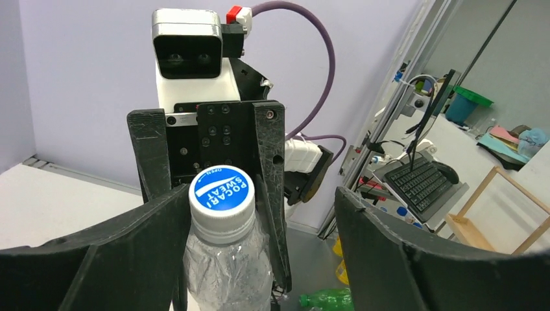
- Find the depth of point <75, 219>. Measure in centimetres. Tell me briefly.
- Roughly 77.5 centimeters.
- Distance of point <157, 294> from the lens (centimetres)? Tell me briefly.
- It's roughly 10.4 centimeters from the lens.
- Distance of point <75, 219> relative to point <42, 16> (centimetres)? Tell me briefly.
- I get 55.3 centimeters.
